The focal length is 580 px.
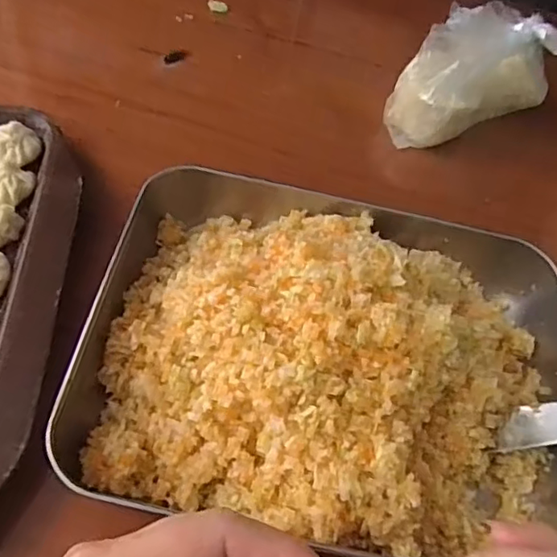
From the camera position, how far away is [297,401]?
0.882ft

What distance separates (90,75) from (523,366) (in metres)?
0.36

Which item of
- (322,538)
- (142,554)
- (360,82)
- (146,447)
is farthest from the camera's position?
(360,82)

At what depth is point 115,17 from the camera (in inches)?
19.29

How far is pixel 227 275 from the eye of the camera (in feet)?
0.97

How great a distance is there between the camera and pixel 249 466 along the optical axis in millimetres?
274

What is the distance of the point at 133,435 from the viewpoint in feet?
0.92

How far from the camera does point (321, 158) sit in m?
0.48

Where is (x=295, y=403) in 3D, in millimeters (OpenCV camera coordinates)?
(8, 57, 269)

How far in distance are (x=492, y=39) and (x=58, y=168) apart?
323 millimetres

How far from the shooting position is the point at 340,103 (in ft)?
1.64

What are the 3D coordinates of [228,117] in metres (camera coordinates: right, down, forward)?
(-0.040, -0.130, 0.467)

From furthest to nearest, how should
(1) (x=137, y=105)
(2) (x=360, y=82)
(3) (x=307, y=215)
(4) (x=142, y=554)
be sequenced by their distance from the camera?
(2) (x=360, y=82)
(1) (x=137, y=105)
(3) (x=307, y=215)
(4) (x=142, y=554)

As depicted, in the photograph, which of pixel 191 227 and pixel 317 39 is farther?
pixel 317 39

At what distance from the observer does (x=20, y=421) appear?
27.0cm

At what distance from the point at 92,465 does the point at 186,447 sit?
4.3 cm

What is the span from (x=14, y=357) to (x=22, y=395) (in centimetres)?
2.0

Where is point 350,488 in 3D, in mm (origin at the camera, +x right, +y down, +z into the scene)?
(31, 91, 255)

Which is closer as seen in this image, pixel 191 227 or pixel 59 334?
pixel 59 334

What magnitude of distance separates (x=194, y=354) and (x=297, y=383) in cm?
5.8

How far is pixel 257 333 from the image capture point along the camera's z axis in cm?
27.7

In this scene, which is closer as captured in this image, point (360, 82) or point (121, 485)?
point (121, 485)

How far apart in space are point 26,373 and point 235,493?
116mm
